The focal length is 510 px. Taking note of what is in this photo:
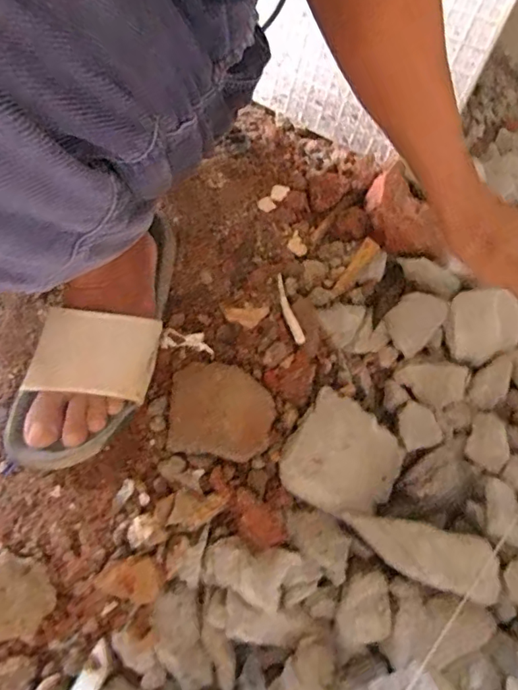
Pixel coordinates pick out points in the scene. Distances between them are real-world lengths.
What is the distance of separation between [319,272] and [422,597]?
307 mm

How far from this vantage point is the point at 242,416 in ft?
1.488

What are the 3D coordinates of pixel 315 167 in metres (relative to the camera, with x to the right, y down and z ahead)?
(0.066, -0.208, 0.573)

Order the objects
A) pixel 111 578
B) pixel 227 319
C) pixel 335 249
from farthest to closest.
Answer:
pixel 335 249 → pixel 227 319 → pixel 111 578

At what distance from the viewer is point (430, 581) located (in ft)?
1.336

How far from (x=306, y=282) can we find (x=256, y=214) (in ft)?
0.335

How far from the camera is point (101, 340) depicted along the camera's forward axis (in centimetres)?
43.6

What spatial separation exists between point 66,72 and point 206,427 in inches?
13.18

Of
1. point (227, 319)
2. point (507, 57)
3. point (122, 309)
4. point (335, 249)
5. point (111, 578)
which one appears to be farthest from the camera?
point (507, 57)

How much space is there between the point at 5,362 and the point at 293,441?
285mm

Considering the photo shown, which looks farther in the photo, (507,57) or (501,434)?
(507,57)

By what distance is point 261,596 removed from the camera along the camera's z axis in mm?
410

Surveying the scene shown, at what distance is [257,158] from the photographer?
582mm

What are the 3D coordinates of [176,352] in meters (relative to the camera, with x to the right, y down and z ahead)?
(-0.079, 0.005, 0.488)

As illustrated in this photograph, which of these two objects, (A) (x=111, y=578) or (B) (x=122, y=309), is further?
(B) (x=122, y=309)

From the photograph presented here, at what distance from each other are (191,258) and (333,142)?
23.3cm

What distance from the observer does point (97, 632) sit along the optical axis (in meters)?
0.407

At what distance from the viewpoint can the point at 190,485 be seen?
43.8cm

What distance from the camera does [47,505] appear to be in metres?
0.439

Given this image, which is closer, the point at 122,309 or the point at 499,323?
the point at 122,309

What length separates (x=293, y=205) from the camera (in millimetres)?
568

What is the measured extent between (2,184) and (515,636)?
47.7 cm

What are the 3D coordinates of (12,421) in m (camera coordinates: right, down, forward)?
(-0.211, 0.064, 0.443)
